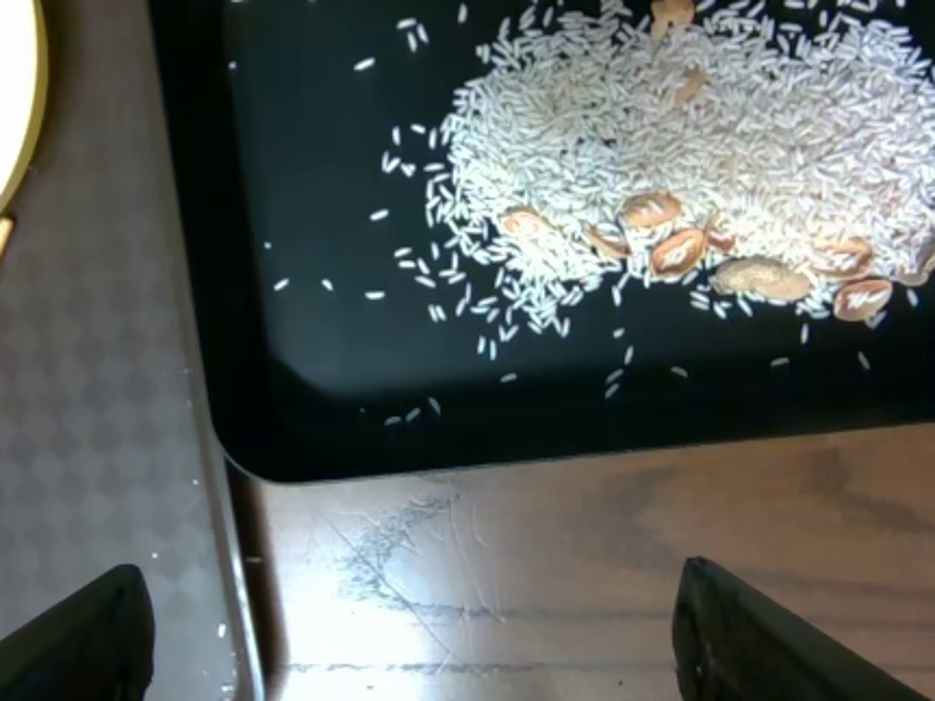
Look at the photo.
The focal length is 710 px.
> fingers to the black tray seen at x=326, y=359 how far
Use cm.
17.1 centimetres
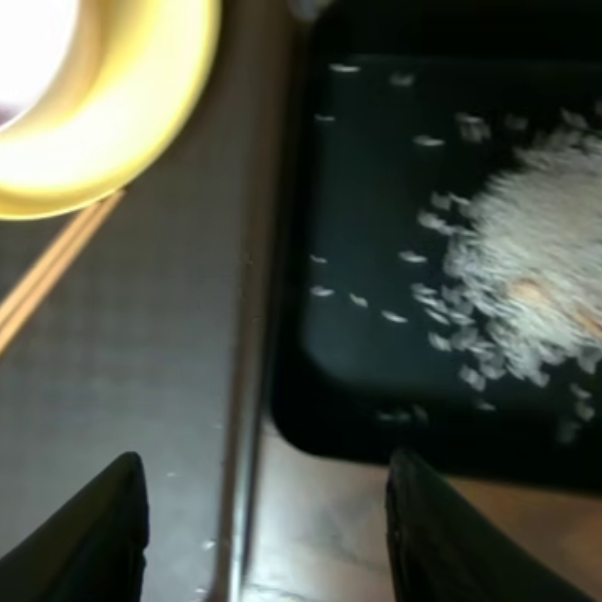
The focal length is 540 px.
> fingers to the black tray seen at x=370, y=393 how far
Use cm.
16.7 centimetres
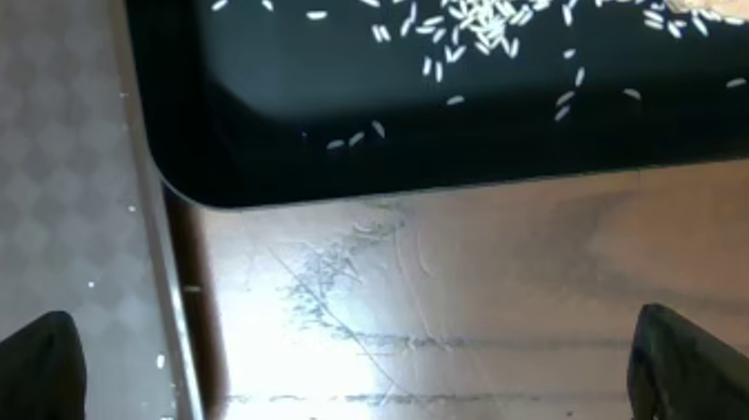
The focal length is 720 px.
> fingers to the brown tray seen at x=1, y=223 how far
Use cm.
22.3 centimetres
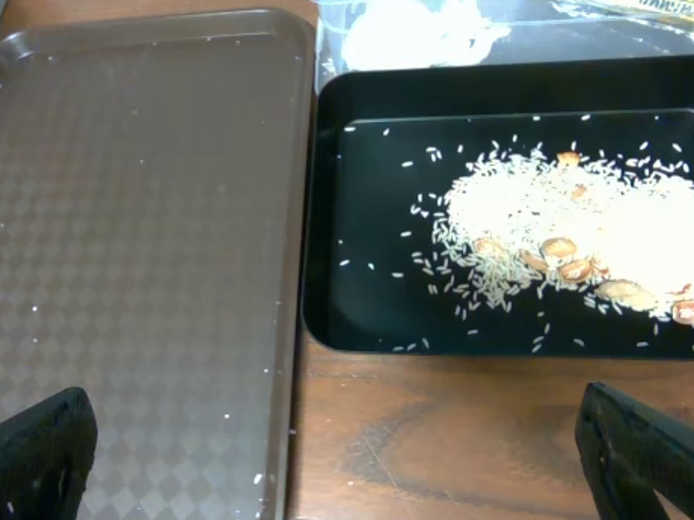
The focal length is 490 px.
> fingers to the brown tray seen at x=94, y=272 how far
Use cm.
29.2 centimetres
